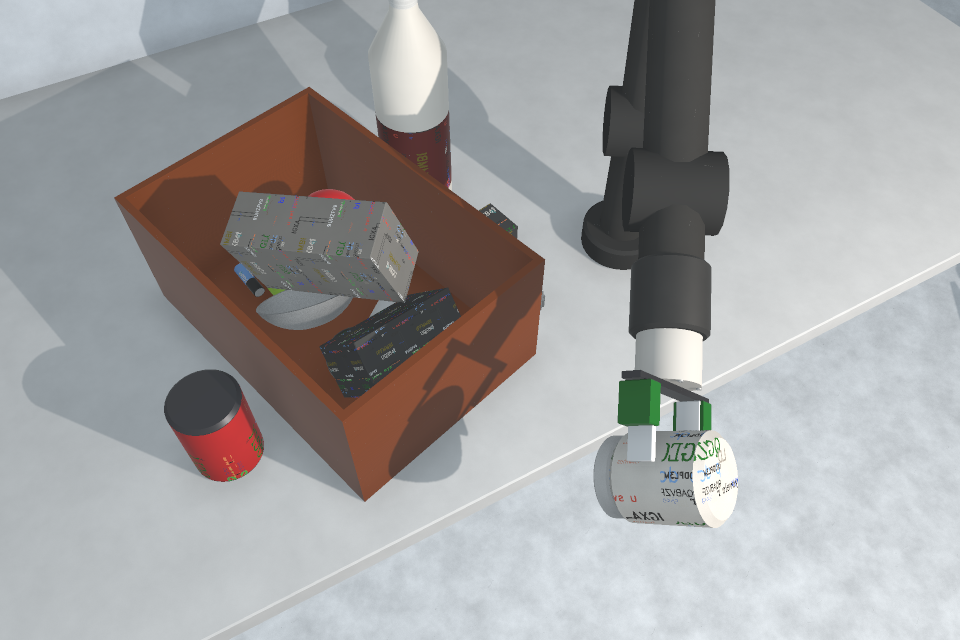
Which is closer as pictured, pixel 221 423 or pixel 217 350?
pixel 221 423

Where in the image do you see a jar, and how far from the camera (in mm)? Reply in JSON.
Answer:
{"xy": [669, 482], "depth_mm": 625}

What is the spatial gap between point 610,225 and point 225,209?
0.465 metres

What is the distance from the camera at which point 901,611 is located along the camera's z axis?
155.9cm

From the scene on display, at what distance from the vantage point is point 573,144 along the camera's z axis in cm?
116.1

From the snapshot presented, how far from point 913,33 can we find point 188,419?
49.11 inches

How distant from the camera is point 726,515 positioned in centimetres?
63.8

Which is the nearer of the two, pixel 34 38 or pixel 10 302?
pixel 10 302

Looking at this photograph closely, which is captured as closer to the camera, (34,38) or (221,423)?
(221,423)

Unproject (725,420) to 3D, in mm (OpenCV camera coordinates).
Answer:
(542, 222, 1803)

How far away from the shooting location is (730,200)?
1.096m

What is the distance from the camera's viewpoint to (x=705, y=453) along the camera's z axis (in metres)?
0.622

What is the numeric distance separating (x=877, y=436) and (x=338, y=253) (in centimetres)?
146.4

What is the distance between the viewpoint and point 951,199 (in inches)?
43.22

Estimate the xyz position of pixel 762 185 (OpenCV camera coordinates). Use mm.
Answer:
(385, -184, 1113)

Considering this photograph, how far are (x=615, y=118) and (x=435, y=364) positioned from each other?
1.068 feet

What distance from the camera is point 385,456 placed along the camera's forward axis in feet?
2.667

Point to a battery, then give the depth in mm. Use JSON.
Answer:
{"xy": [249, 280], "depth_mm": 993}

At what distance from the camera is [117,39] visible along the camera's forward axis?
48.81 inches
